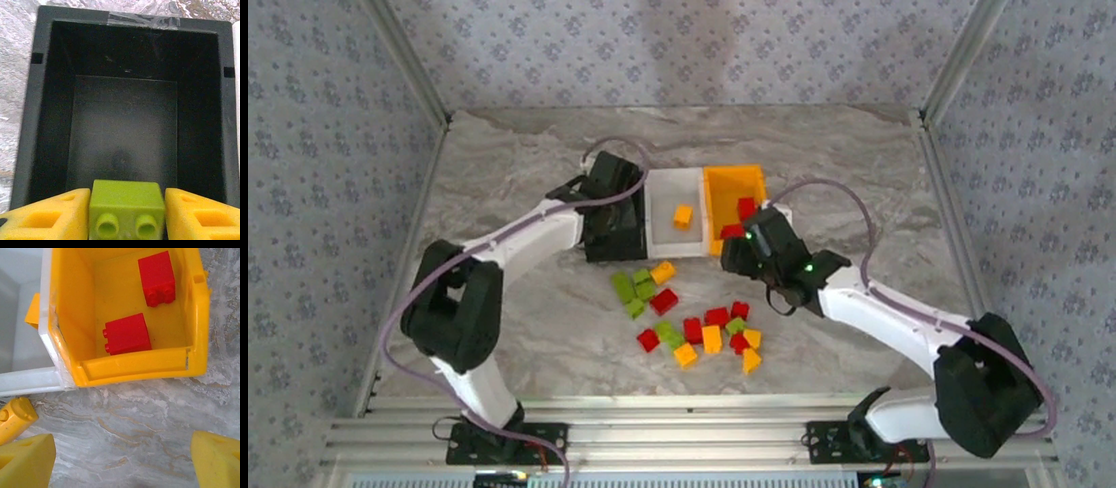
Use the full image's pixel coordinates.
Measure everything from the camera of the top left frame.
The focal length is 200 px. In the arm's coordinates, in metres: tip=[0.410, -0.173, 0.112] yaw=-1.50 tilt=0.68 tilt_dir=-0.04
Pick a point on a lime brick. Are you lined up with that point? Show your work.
Lime brick: at (125, 197)
Going straight down, the gripper lands at: (127, 199)
Gap right in the image: about -0.002 m
Gap up in the image: about 0.002 m
Image right, in the arm's axes = (cos(yaw), sin(yaw)) = (cos(-1.50), sin(-1.50)) = (0.071, -0.997)
Image up, in the arm's axes = (-sin(yaw), cos(yaw)) = (0.997, 0.071)
Move = gap right * image right + gap up * image up = -0.002 * (0.071, -0.997) + 0.002 * (0.997, 0.071) = (0.002, 0.002) m
New position = tip + move = (0.410, -0.173) + (0.002, 0.002) = (0.412, -0.171) m
Distance to move = sqrt(0.002^2 + 0.002^2) = 0.003 m
Lined up (within 0.02 m)? 0.003 < 0.02, so yes
